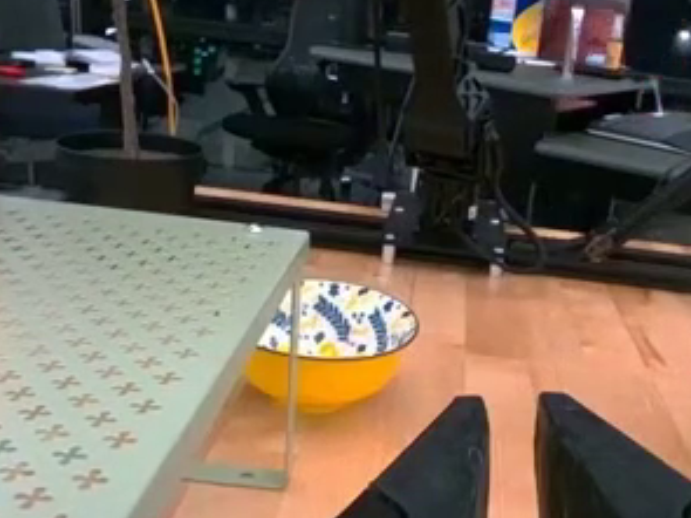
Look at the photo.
[INFO] depth at the spot at <48, 291> (centimeters): 26.7
[INFO] larger camera distance the spot at <387, 64> or the spot at <204, 387>: spot at <387, 64>
[INFO] depth at the spot at <443, 439> (centimeters): 8.7
[INFO] farther from lens, the spot at <439, 512> or the spot at <319, 416>: spot at <319, 416>
